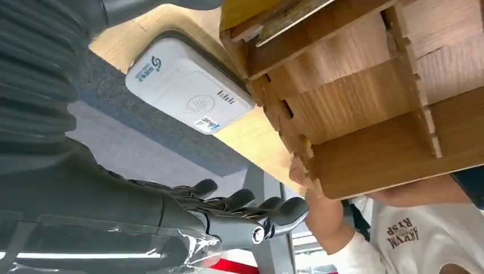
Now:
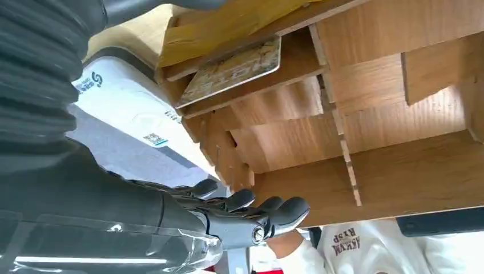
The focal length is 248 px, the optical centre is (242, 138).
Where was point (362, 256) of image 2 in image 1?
[423, 247]
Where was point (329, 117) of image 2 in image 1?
[391, 70]
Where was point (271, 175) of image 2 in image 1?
[329, 144]
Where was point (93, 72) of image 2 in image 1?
[153, 56]
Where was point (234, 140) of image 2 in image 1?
[290, 110]
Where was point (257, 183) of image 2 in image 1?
[315, 154]
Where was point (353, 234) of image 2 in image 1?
[409, 225]
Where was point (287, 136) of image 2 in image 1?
[346, 98]
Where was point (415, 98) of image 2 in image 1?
out of view
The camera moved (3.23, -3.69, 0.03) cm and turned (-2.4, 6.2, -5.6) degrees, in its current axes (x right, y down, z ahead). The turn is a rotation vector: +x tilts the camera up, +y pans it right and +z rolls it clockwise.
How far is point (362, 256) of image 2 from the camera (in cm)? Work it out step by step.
Match in image 1: (423, 247)
Lens distortion: small
Corrected for the turn = (423, 247) rotated by (2.4, -6.2, 5.6) degrees = (372, 243)
Shift in y = 243 - 256 = -13 px
Pixels from centre = 243 - 138 = 105 px
Depth = (focal length * move down - pixels from centre * move ahead) / shift = (248 * (-3.69) - 105 * 0.03) / (-13) = (-915.12 - 3.15) / (-13) = -918.27 / (-13) = 70.6 cm
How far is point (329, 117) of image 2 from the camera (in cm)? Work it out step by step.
Match in image 1: (391, 70)
Lens distortion: small
Corrected for the turn = (391, 70) rotated by (2.4, -6.2, 5.6) degrees = (364, 76)
Shift in y = 76 - 117 = -41 px
Pixels from centre = 76 - 138 = -62 px
Depth = (focal length * move down - pixels from centre * move ahead) / shift = (248 * (-3.69) - (-62) * 0.03) / (-41) = (-915.12 - (-1.86)) / (-41) = -913.26 / (-41) = 22.3 cm
